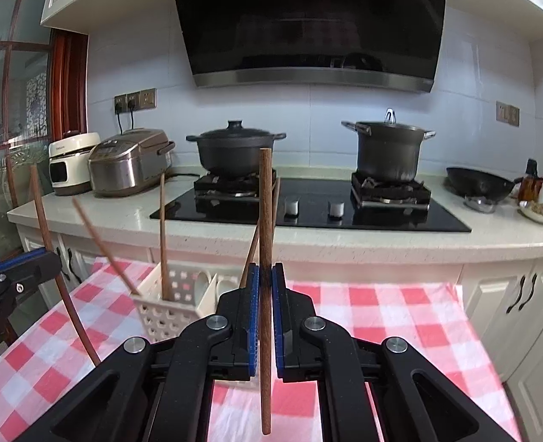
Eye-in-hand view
[request] distance from camera to the red-checked cloth at (369, 310), in centimetres?
[reply] Somewhere near 43.8 cm.
[request] distance from camera to the stove at (305, 208), in centimetres?
[reply] Somewhere near 65.7 cm.
[request] distance from camera to pixel (124, 259), in centimetres?
[reply] Somewhere near 59.8 cm.
[request] distance from camera to pixel (386, 15), in centimetres?
[reply] Somewhere near 58.7 cm.
[request] distance from camera to pixel (425, 202), in centimetres?
[reply] Somewhere near 63.8 cm.
[request] distance from camera to pixel (291, 99), in centimetres?
[reply] Somewhere near 94.7 cm.
[request] Find the distance between pixel (221, 141) and the camera. Answer in centimetres.
[reply] Pixel (221, 141) sits about 66.4 cm away.
[request] Pixel (307, 18) and pixel (84, 372): which one is nearer to the camera?
[reply] That would be pixel (84, 372).
